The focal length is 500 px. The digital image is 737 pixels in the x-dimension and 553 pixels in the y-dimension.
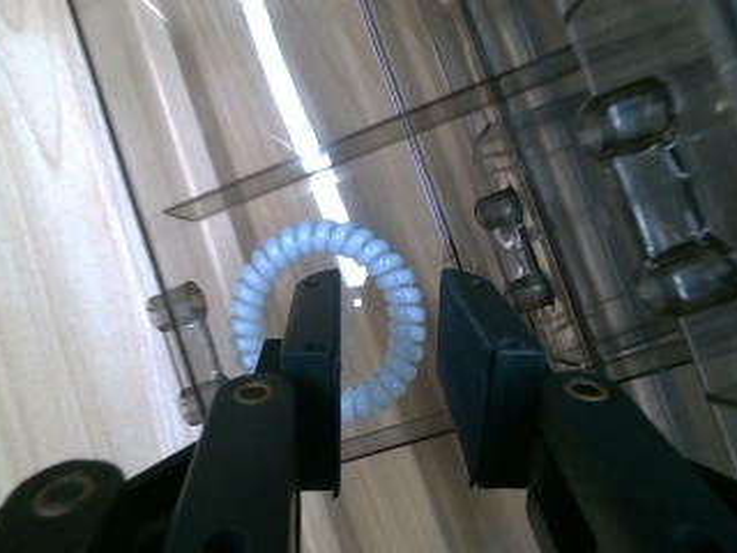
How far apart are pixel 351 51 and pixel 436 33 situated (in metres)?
0.03

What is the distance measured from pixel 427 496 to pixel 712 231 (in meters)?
0.12

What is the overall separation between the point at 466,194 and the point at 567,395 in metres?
0.10

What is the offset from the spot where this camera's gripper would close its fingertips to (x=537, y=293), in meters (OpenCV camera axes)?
(0.042, -0.002, 0.027)

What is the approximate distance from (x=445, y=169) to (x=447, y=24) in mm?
50

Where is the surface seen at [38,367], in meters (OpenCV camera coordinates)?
(-0.107, 0.029, 0.157)

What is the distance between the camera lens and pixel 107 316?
15.8 centimetres

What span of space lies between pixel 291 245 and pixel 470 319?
0.205ft

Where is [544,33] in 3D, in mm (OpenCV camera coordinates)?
(59, -81, 168)

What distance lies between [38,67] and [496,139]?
0.506 ft

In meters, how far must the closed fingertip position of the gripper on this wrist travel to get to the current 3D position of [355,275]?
0.04

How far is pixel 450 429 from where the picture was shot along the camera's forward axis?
162 mm

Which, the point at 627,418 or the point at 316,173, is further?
the point at 316,173

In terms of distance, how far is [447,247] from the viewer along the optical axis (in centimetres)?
16.3

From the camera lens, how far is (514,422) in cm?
7.6

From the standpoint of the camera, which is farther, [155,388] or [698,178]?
[155,388]

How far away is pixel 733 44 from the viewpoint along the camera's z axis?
0.06 m

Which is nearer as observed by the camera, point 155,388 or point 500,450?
point 500,450

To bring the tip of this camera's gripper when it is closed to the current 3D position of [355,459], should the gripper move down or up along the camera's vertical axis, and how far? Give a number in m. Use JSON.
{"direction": "down", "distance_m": 0.052}

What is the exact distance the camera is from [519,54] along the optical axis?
168 millimetres

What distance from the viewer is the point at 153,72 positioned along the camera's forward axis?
6.43 inches

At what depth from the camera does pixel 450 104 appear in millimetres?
165

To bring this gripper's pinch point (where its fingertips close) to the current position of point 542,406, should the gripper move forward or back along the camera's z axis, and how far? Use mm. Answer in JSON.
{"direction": "back", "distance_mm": 41}

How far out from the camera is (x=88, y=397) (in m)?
0.16

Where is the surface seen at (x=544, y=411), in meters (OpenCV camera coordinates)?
(0.025, 0.019, 0.071)
